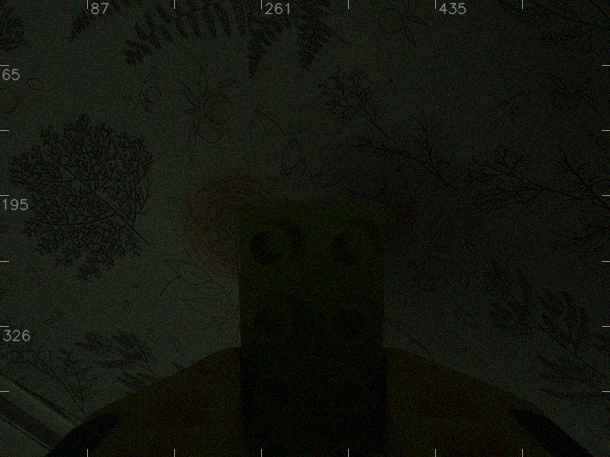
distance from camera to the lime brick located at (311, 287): 80 millimeters
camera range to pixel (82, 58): 134 millimeters
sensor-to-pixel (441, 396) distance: 71 millimeters
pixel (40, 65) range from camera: 136 millimeters
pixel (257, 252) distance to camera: 79 millimeters
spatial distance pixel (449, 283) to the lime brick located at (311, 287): 78 millimeters
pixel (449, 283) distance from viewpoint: 138 millimeters
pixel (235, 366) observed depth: 82 millimeters
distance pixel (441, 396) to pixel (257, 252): 46 millimeters
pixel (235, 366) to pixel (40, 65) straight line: 134 millimeters
